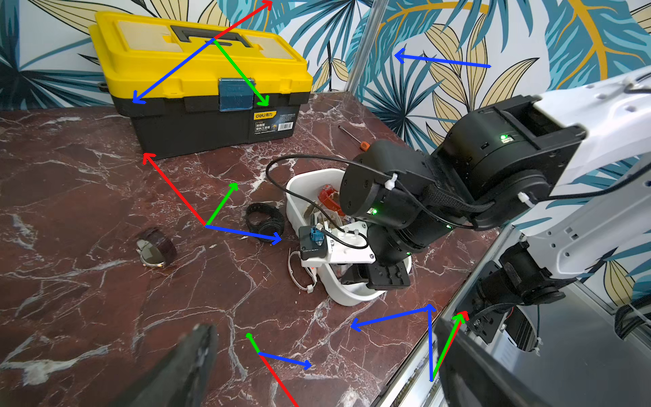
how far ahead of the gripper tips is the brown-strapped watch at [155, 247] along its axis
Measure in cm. 17.2 centimetres
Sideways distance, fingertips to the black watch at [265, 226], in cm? left 9.9 centimetres
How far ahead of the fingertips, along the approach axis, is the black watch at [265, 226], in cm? 25.9 centimetres
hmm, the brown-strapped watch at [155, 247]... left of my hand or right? left
